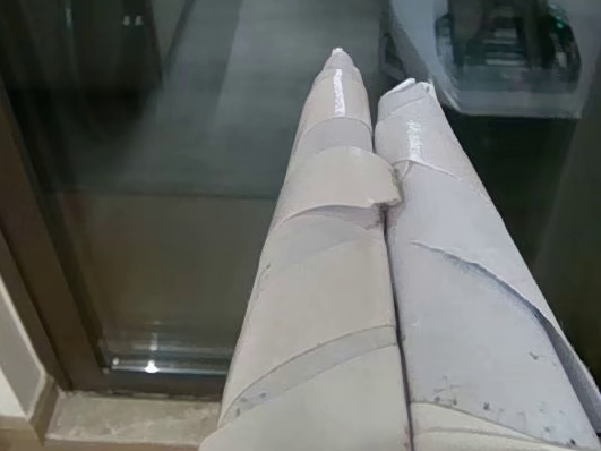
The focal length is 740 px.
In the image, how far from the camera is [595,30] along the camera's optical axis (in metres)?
0.735

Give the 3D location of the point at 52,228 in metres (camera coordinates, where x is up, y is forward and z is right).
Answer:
(-0.004, 1.008, -0.340)

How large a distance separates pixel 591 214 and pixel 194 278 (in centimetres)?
57.2

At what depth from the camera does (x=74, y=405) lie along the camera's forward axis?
130.1 centimetres

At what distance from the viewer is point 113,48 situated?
82.0 centimetres

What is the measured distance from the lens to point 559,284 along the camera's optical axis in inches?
41.70

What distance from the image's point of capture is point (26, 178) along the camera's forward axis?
3.053 ft

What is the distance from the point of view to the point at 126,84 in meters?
0.857

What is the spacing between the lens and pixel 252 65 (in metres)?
0.820

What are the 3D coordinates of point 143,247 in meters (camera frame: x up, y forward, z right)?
(-0.032, 1.070, -0.229)

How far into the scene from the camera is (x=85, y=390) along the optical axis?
1.309 meters

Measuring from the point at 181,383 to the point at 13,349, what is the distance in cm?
28.1

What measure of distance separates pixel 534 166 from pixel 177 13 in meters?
0.464

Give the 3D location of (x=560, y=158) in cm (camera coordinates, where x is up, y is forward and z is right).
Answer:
(8.1, 87.7, 31.5)

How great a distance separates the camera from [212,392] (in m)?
1.271
